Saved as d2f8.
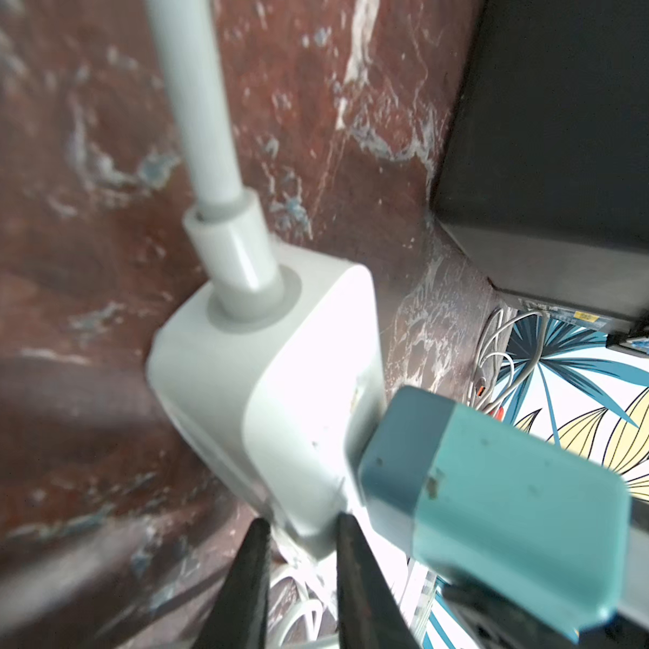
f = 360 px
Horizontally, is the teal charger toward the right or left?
right
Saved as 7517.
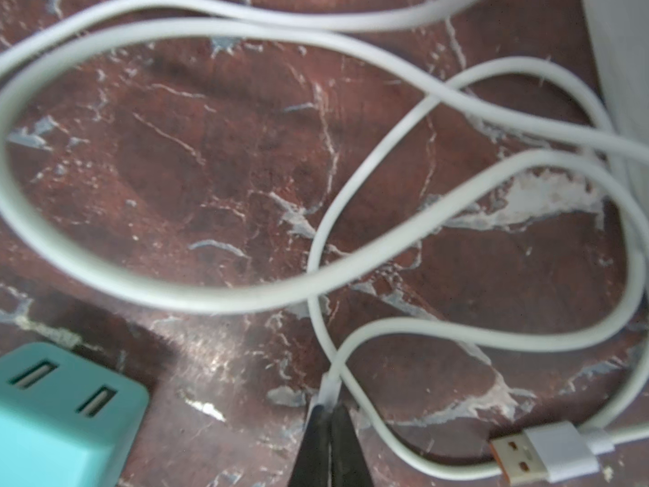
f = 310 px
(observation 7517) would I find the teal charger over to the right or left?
left
